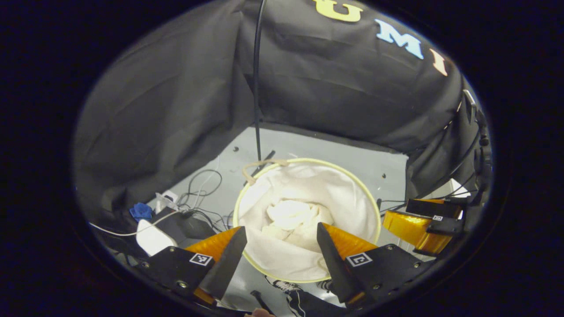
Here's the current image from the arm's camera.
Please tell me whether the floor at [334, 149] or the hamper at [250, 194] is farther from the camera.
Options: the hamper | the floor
the floor

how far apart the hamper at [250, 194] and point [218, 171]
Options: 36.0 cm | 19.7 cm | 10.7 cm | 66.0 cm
66.0 cm

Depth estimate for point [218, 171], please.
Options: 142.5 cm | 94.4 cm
94.4 cm

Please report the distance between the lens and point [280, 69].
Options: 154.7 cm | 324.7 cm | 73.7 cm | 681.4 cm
73.7 cm

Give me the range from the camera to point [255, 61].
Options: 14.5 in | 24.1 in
14.5 in

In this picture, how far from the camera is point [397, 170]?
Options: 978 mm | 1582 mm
978 mm

